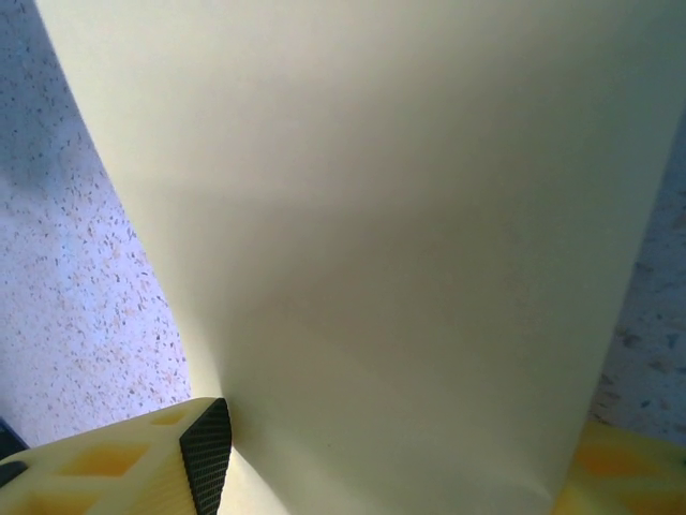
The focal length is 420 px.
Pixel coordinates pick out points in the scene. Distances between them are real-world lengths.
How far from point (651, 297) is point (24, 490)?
0.334 ft

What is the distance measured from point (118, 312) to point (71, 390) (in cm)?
10.2

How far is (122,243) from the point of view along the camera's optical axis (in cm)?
17.0

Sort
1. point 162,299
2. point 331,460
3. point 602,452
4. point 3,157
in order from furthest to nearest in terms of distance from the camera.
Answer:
1. point 3,157
2. point 162,299
3. point 331,460
4. point 602,452

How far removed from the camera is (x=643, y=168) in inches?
2.80

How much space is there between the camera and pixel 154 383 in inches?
7.30

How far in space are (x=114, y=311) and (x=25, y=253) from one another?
91mm

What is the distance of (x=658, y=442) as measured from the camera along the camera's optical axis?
0.067m

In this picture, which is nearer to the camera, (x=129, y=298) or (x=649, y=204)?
(x=649, y=204)

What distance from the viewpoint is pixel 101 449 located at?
0.228 feet

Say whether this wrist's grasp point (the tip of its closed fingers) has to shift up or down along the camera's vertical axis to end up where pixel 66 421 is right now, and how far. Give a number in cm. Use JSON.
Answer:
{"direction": "down", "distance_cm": 6.8}

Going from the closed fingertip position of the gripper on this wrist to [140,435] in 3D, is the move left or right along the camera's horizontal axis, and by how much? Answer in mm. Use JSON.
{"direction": "left", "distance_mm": 36}

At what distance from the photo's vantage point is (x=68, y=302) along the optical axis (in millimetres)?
217

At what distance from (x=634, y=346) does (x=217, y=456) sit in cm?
8.4

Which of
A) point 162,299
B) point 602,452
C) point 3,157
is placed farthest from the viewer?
point 3,157

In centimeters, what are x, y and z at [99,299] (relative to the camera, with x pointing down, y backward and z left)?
(1.8, -19.6, 11.6)

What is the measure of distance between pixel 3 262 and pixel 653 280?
12.80 inches

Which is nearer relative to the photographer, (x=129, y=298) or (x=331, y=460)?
(x=331, y=460)

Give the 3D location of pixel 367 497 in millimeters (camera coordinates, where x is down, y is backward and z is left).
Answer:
(60, -106, -6)

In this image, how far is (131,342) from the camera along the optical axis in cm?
18.8

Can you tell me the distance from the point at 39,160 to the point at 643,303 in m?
0.237

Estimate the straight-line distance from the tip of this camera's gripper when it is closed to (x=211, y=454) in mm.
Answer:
30

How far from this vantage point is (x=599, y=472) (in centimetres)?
6.0

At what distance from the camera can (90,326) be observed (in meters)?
0.209

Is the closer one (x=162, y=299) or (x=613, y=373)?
(x=613, y=373)

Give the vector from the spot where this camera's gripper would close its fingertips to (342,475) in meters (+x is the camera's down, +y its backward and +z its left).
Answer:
(0.021, -0.015, 0.002)

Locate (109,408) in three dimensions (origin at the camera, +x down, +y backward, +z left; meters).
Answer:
(0.078, -0.222, 0.125)
